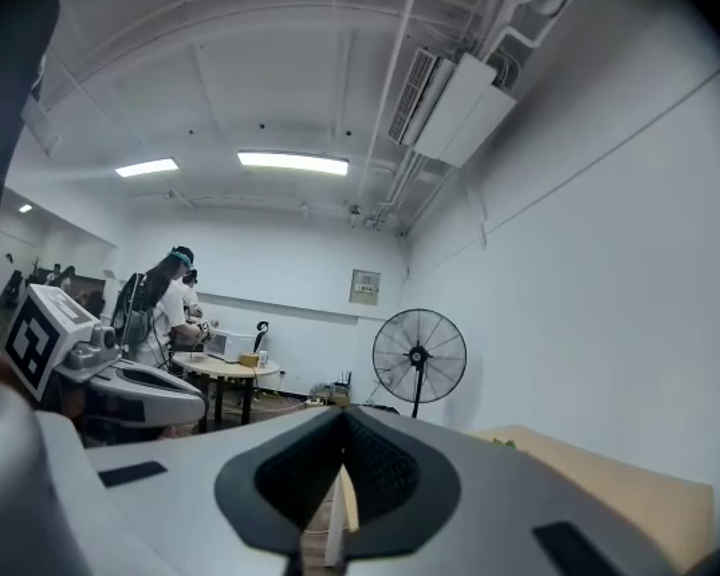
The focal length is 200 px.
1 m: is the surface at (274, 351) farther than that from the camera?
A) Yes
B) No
A) Yes

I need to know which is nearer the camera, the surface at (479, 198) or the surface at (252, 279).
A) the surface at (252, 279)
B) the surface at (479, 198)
B) the surface at (479, 198)

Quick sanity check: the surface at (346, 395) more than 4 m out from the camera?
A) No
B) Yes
A) No

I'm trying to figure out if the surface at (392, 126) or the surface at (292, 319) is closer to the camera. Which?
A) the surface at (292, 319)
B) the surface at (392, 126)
B) the surface at (392, 126)

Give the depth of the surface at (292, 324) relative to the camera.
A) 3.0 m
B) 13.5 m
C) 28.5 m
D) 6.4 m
A) 3.0 m

